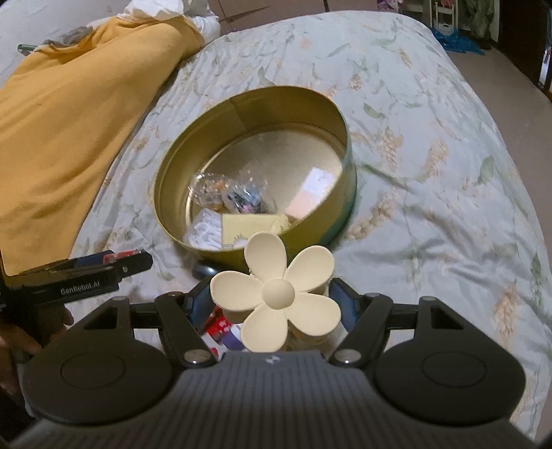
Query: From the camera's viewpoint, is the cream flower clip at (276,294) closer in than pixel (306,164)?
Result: yes
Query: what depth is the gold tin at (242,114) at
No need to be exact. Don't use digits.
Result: forty-one centimetres
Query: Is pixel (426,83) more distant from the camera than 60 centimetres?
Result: no
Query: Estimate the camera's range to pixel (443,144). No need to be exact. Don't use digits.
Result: thirty centimetres
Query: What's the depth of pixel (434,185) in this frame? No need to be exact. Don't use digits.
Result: twenty-seven centimetres
